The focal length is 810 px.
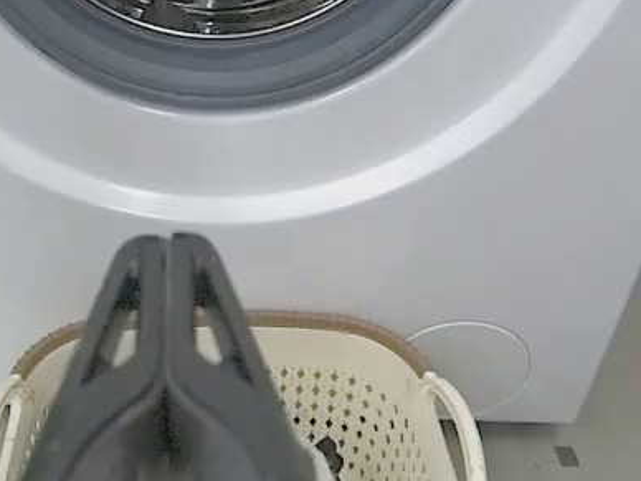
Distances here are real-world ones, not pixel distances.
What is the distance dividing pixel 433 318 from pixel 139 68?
0.283 meters

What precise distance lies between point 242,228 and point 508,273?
19.1 cm

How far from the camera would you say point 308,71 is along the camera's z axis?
0.509 m

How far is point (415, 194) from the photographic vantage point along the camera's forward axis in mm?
550

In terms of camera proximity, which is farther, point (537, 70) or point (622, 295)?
point (622, 295)

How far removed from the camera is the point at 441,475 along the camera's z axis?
0.533 metres

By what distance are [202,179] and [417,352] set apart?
19.3 cm

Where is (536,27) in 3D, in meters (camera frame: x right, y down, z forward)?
(0.126, -0.127, 0.503)

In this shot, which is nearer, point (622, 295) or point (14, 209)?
point (14, 209)

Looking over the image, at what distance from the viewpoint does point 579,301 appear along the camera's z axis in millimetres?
622

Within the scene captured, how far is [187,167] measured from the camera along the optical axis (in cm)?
54.6

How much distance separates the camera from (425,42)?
507 mm

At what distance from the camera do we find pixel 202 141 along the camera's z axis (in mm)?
535

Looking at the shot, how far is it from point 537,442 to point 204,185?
0.380 metres

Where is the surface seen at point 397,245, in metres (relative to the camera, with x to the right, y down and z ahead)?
(0.051, 0.003, 0.576)

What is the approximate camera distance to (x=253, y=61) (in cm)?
51.7

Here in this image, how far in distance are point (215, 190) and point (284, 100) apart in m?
0.082

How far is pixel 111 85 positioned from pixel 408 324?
282 mm

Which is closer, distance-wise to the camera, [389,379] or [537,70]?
[537,70]

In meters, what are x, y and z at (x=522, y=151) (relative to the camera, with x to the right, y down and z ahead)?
(0.125, -0.057, 0.536)

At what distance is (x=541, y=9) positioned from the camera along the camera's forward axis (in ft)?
1.628
